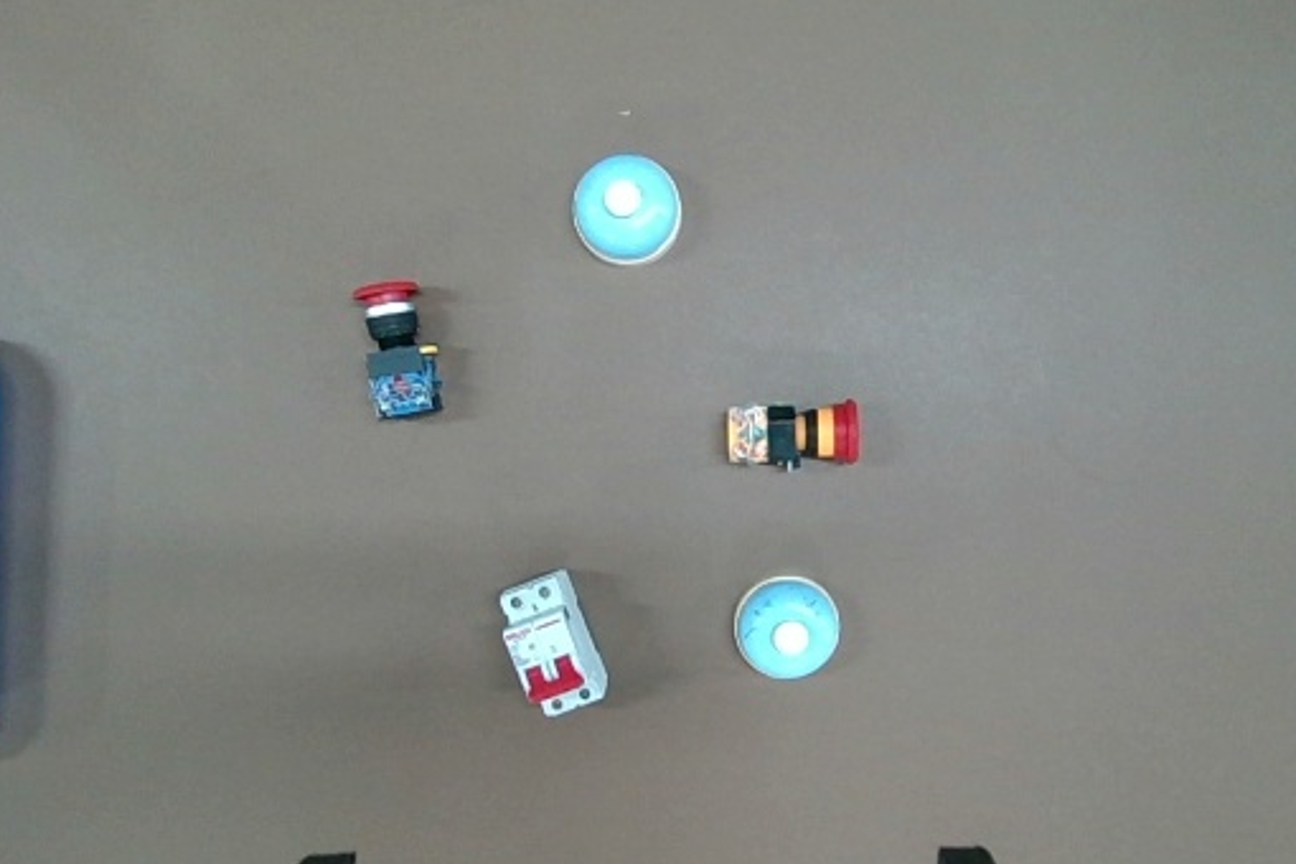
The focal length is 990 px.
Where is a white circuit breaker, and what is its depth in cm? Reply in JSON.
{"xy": [557, 659], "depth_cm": 54.7}
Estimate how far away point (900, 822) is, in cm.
62.1
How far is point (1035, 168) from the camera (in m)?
0.586
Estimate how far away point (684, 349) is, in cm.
59.6
